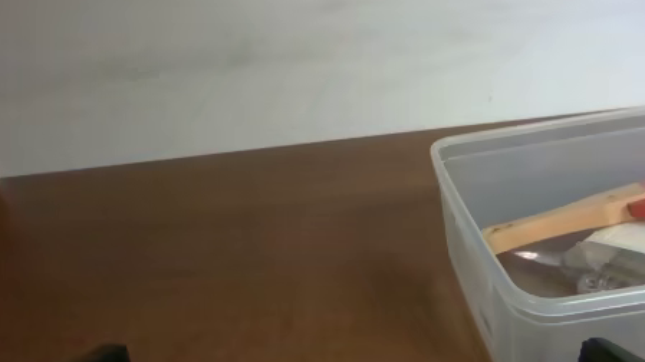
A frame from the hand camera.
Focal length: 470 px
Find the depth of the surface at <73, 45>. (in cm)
~61.5 cm.
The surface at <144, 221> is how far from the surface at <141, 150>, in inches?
~7.3 in.
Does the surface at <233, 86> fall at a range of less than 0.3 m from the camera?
No.
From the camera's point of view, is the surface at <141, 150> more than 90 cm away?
No.
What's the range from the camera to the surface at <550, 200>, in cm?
~36.7 cm.
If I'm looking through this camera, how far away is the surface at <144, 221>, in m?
~0.522 m.
